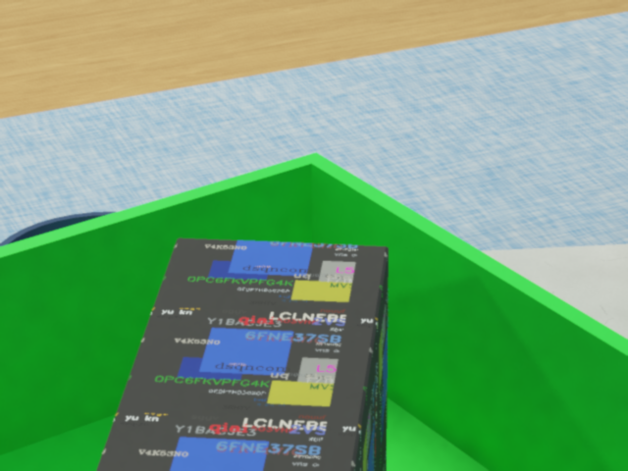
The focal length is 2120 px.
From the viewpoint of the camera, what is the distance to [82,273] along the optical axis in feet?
2.266

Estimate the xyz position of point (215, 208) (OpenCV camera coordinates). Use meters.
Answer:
(-0.033, -0.009, 0.713)

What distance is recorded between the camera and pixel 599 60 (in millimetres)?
1011

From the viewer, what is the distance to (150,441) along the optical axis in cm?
53.6

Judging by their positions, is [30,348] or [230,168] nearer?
[30,348]

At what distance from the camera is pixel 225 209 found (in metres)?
0.715

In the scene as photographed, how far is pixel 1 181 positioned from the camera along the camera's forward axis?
898 millimetres

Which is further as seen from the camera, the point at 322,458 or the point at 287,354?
the point at 287,354

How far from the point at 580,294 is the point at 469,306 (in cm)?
13.7

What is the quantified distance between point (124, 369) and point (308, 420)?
18.3cm

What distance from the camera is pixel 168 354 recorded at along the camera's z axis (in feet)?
1.883

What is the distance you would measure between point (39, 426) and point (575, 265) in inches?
9.11

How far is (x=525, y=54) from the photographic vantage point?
40.11 inches

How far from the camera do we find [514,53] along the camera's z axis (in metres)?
1.020

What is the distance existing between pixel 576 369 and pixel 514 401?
3.7cm

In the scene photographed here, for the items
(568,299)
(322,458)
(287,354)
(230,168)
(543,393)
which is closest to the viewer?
(322,458)

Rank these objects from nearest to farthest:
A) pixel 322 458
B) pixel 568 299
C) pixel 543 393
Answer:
pixel 322 458, pixel 543 393, pixel 568 299

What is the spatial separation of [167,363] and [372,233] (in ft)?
0.510

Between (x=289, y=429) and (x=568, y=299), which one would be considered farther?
(x=568, y=299)

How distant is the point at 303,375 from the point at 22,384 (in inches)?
6.29

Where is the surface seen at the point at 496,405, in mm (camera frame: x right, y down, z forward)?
(58, 54, 676)

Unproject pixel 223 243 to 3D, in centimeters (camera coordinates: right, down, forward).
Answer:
(-2.7, 0.2, 63.2)

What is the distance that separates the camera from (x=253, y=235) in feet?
2.385
